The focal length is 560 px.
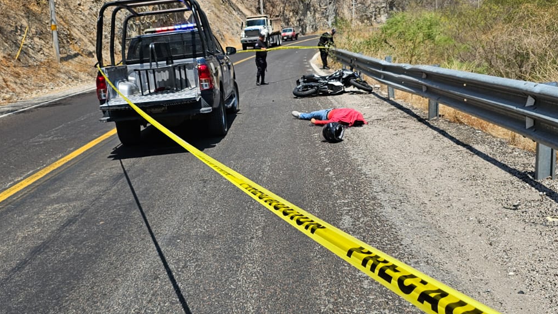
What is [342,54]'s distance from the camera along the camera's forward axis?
1750 cm

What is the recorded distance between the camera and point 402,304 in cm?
334

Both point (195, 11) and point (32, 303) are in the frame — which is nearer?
point (32, 303)

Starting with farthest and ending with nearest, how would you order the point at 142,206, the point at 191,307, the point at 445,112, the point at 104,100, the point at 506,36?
the point at 506,36, the point at 445,112, the point at 104,100, the point at 142,206, the point at 191,307

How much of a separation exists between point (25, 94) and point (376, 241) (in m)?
18.6

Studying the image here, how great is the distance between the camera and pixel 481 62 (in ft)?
53.1

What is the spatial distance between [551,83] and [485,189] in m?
1.20

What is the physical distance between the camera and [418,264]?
3.78 m

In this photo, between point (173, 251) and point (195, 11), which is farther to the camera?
point (195, 11)

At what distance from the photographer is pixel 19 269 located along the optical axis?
13.0 ft

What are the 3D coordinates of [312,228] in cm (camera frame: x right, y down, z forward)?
(13, 28, 224)

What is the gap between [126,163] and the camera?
23.7 feet

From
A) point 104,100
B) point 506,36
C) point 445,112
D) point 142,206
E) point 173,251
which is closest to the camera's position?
point 173,251

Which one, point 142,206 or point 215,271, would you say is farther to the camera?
point 142,206

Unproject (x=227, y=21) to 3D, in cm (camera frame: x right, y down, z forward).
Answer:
(-539, -1409, 5809)

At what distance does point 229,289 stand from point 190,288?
26cm

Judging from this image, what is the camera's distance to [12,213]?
5271 mm

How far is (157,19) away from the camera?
44.7 m

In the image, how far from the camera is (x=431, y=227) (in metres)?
4.49

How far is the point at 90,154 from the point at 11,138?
109 inches

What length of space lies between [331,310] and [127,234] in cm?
207

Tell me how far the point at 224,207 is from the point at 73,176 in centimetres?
250

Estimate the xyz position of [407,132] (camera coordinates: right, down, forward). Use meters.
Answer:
(1.87, -0.36, 8.43)
